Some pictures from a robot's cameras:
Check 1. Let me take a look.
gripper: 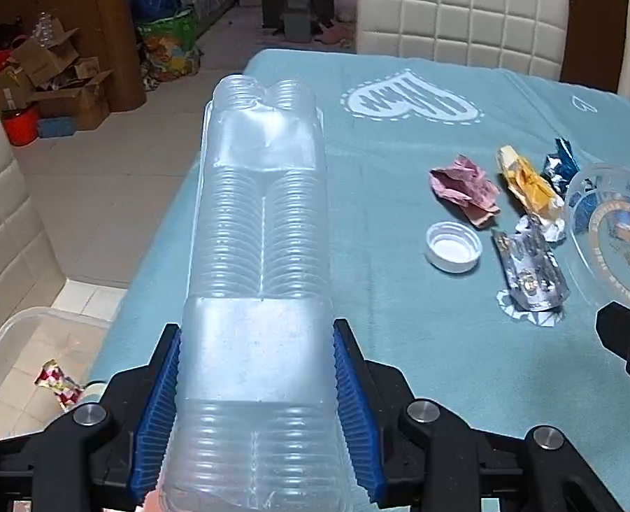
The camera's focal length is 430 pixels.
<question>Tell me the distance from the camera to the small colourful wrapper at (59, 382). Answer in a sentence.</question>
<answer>The camera is separated from the small colourful wrapper at (59, 382) by 0.437 m.</answer>
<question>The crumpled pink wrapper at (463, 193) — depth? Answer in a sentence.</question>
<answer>The crumpled pink wrapper at (463, 193) is at a depth of 0.305 m.</answer>
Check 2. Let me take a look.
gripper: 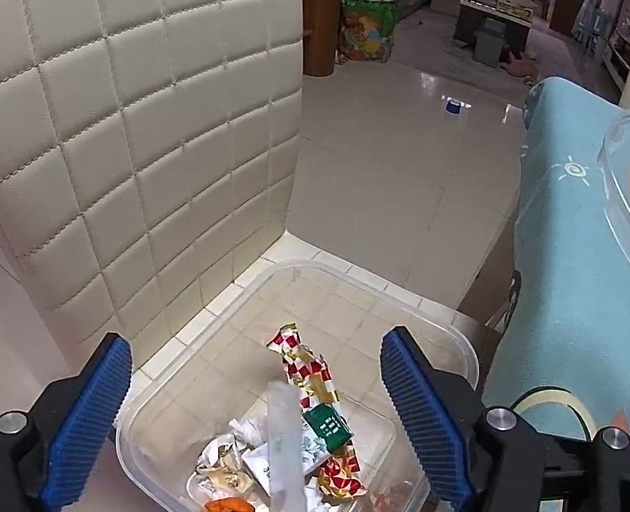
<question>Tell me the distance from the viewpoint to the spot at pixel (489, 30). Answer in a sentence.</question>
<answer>From where the picture was taken, the spot at pixel (489, 30) is about 2.604 m away.</answer>
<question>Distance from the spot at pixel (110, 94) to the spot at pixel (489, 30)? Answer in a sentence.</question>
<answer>As the crow flies, the spot at pixel (489, 30) to the spot at pixel (110, 94) is 3.100 m.</answer>
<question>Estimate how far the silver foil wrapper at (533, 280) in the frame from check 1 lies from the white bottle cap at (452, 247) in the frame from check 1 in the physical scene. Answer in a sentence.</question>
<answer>The distance separating the white bottle cap at (452, 247) in the frame from check 1 and the silver foil wrapper at (533, 280) in the frame from check 1 is roughly 0.061 m.</answer>
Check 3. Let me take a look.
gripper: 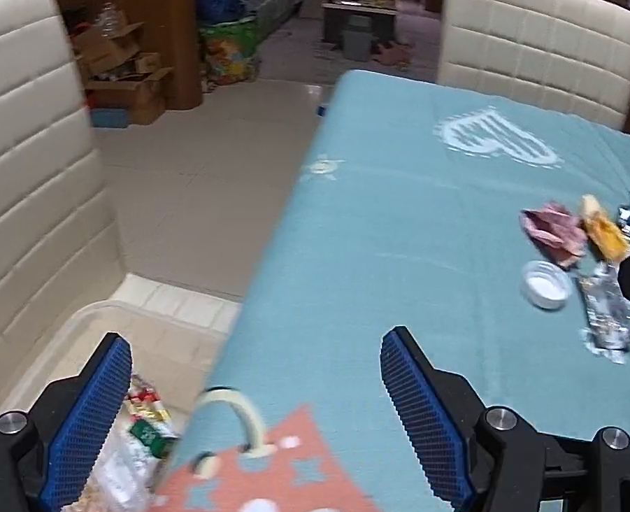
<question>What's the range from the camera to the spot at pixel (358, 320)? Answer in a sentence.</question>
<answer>The distance from the camera to the spot at pixel (358, 320) is 0.268 m.</answer>
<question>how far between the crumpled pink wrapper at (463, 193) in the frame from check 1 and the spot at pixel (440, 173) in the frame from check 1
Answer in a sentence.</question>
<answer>The distance of the crumpled pink wrapper at (463, 193) in the frame from check 1 from the spot at pixel (440, 173) in the frame from check 1 is about 0.039 m.</answer>
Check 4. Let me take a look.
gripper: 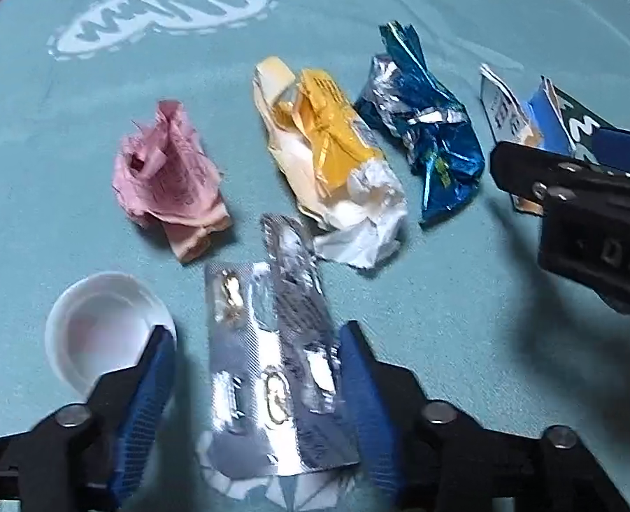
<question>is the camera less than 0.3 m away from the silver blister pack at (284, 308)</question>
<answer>Yes.</answer>
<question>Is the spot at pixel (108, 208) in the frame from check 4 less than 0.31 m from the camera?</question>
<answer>Yes.</answer>
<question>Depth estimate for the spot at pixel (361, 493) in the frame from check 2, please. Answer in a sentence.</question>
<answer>Judging by eye, the spot at pixel (361, 493) in the frame from check 2 is 0.401 m from the camera.</answer>
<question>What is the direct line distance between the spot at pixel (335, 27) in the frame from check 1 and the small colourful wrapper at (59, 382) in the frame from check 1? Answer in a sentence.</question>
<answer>Measured in 3D, the distance from the spot at pixel (335, 27) in the frame from check 1 to the small colourful wrapper at (59, 382) in the frame from check 1 is 3.116 m.</answer>
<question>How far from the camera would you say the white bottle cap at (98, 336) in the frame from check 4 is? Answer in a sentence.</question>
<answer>The white bottle cap at (98, 336) in the frame from check 4 has a depth from the camera of 0.126 m.</answer>
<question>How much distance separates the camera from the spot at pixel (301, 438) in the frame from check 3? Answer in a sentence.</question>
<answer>The camera is separated from the spot at pixel (301, 438) in the frame from check 3 by 0.207 m.</answer>
